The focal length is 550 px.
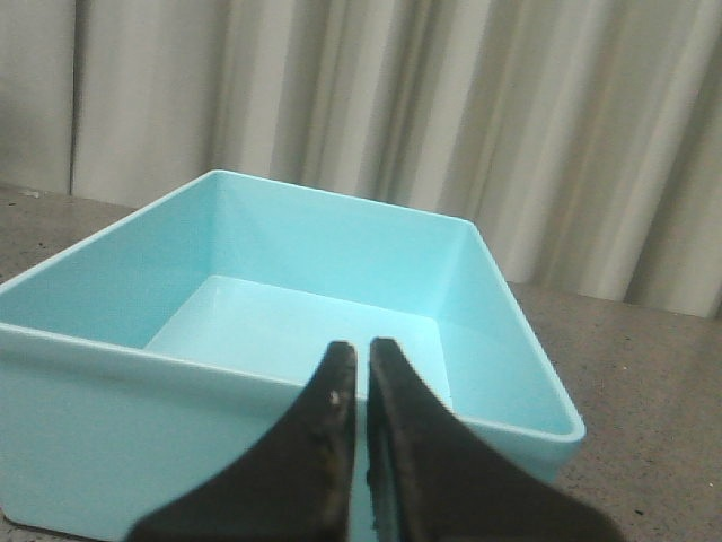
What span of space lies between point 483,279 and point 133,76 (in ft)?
1.509

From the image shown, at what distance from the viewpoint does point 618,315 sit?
2.258 feet

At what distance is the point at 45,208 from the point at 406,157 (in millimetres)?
414

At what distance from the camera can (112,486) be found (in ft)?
0.762

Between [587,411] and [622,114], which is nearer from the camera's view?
[587,411]

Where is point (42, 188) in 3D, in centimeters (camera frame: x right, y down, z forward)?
(-37.7, -7.2, 66.3)

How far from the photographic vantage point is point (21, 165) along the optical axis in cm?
65.5

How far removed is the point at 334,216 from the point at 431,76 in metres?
0.256

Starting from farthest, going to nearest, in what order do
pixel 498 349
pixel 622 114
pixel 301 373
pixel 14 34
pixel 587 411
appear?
pixel 622 114 > pixel 14 34 > pixel 587 411 > pixel 301 373 > pixel 498 349

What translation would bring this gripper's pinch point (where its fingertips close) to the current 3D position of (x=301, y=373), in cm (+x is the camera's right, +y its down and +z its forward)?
(-4.3, 5.7, 28.5)

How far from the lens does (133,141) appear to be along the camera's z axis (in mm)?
648

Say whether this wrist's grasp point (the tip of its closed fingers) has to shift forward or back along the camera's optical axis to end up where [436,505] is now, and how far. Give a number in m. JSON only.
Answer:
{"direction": "back", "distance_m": 0.060}

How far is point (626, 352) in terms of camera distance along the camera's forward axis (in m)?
0.583

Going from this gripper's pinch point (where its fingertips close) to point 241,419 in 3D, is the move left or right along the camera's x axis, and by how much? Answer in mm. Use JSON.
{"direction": "left", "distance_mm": 46}

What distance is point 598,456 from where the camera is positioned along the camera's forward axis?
394 mm

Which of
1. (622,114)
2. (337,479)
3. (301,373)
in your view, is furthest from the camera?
(622,114)

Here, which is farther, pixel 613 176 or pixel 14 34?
pixel 613 176

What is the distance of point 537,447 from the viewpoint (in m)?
0.213

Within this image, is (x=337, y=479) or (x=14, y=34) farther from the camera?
(x=14, y=34)

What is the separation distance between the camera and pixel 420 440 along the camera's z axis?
0.239 feet

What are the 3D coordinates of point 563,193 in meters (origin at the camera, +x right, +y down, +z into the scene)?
(0.252, -0.069, 0.698)

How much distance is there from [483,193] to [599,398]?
0.315 m

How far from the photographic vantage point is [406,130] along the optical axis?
68.9 cm

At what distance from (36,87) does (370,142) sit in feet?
1.235

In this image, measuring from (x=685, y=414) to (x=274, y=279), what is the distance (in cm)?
38.1

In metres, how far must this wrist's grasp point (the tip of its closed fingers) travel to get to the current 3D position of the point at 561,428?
0.145

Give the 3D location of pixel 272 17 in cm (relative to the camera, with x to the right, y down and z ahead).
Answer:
(-10.0, -25.7, 62.3)
